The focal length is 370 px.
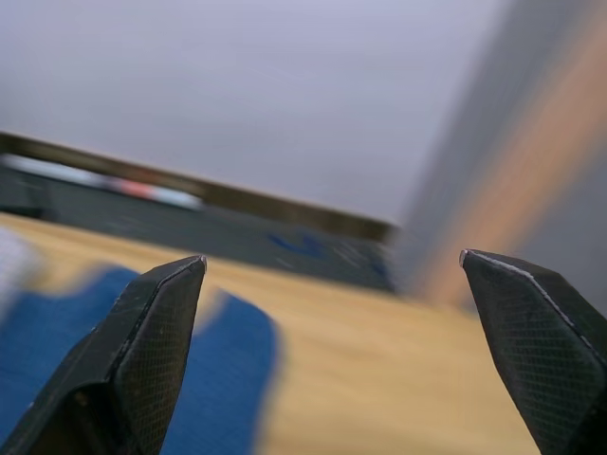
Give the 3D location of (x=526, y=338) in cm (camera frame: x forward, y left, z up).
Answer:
(7.4, -4.5, -2.3)

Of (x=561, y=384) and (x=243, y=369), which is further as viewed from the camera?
(x=243, y=369)

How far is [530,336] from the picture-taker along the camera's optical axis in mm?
73

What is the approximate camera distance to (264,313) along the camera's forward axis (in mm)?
268

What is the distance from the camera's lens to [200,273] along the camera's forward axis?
0.100 metres

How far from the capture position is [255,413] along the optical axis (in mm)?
218

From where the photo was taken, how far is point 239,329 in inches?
10.06

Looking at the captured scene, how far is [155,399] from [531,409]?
7.4 cm

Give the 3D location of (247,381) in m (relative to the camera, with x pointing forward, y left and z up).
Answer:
(0.230, 0.035, -0.099)

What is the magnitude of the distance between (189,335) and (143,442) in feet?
0.100

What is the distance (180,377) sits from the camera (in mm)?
86

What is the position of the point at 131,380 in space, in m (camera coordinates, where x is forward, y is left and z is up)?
(0.061, 0.029, -0.026)

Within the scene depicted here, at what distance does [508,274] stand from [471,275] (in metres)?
0.019

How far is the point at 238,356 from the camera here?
241mm

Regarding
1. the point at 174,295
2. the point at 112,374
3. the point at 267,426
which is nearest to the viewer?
the point at 112,374

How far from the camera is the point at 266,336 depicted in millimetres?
255

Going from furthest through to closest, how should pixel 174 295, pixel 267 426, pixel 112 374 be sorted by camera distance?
1. pixel 267 426
2. pixel 174 295
3. pixel 112 374

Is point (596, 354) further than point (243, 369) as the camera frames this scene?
No

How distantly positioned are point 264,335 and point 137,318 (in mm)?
199

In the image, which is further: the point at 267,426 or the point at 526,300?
the point at 267,426

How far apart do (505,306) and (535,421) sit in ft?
0.075

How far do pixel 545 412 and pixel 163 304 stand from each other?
76mm

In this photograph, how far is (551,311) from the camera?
0.067m
